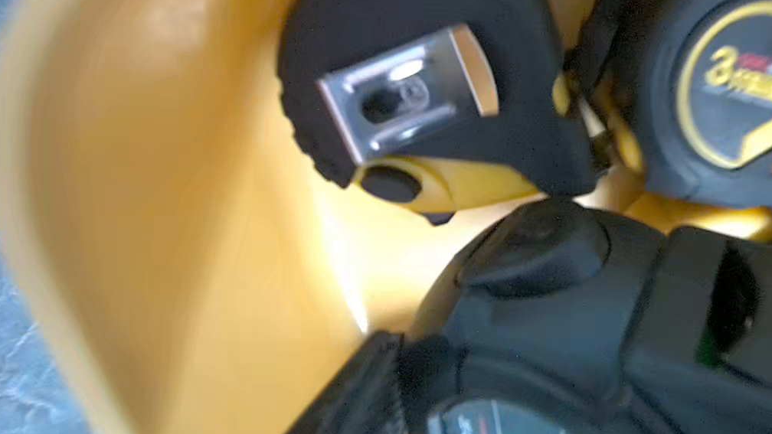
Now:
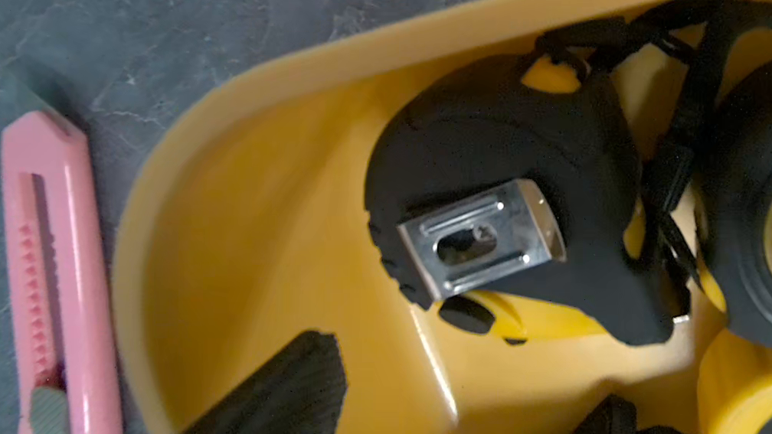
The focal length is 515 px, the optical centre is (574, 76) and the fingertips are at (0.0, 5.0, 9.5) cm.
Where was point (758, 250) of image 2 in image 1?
[674, 106]
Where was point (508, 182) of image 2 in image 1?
[441, 30]
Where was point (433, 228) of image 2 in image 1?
[359, 84]
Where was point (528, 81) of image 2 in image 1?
out of view
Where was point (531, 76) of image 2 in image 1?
out of view
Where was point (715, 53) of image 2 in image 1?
out of view
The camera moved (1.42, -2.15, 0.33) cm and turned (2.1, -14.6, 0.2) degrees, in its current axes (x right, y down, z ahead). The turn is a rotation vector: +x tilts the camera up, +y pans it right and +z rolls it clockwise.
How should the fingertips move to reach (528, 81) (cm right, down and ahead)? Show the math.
In image 1: out of view, so can't triangulate
Depth ~ 10.6 cm
Right of the camera = (x - centre x) * depth / focal length = (528 - 574) * 10.6 / 515 = -0.9 cm
Down from the camera = (y - centre y) * depth / focal length = (81 - 76) * 10.6 / 515 = 0.1 cm
Offset = (right, down, depth) - fingertips = (-0.9, 0.1, 10.6) - (0.0, 5.0, 9.5) = (-0.9, -4.9, 1.1) cm
Between the fingers? no
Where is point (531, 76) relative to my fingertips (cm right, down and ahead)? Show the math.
In image 1: out of view, so can't triangulate
Depth ~ 10.7 cm
Right of the camera = (x - centre x) * depth / focal length = (531 - 574) * 10.7 / 515 = -0.9 cm
Down from the camera = (y - centre y) * depth / focal length = (76 - 76) * 10.7 / 515 = 0.0 cm
Offset = (right, down, depth) - fingertips = (-0.9, 0.0, 10.7) - (0.0, 5.0, 9.5) = (-0.9, -5.0, 1.2) cm
Between the fingers? no
